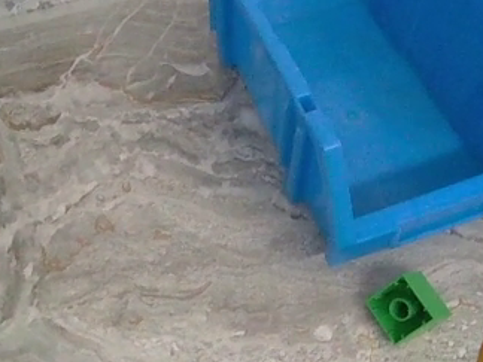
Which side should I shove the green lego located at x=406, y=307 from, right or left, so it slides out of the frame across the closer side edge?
left

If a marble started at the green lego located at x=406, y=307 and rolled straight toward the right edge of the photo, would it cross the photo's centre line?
no

